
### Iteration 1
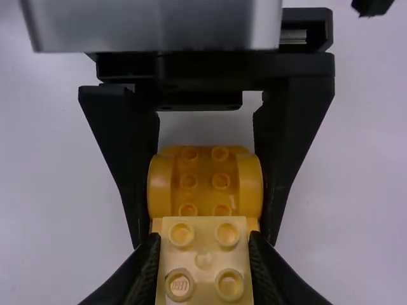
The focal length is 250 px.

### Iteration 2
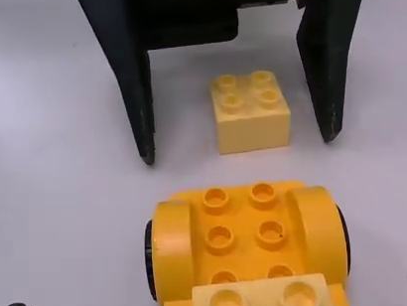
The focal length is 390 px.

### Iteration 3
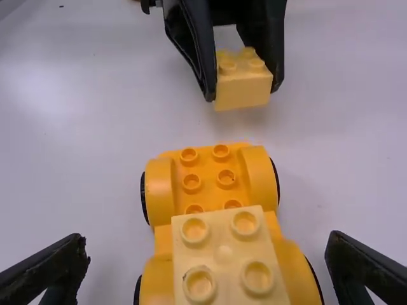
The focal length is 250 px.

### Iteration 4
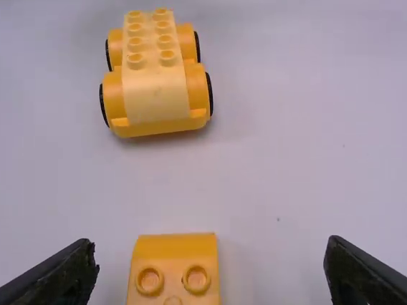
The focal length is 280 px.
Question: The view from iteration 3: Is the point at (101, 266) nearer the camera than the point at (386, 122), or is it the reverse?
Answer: The point at (101, 266) is closest.

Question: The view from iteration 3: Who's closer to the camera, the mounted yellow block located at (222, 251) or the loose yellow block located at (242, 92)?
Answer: The nearer one is the mounted yellow block.

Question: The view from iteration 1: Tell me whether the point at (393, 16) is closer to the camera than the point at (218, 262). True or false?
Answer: False.

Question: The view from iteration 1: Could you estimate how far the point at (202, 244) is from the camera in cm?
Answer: Estimated at 8.8 centimetres.

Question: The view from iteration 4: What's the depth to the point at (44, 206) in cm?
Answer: Estimated at 13.9 centimetres.

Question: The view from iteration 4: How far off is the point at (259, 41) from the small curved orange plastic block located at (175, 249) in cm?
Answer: The distance is about 19.0 centimetres.

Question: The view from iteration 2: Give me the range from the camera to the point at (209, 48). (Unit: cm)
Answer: Somewhere near 25.4 centimetres.

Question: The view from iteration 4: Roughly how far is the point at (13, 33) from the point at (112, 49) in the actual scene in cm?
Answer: I'd say 13.7 centimetres.

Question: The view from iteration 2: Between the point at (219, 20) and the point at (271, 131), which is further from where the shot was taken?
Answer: The point at (219, 20), I'd say.

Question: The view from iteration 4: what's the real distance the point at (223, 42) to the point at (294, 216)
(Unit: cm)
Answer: Just about 15.9 centimetres.

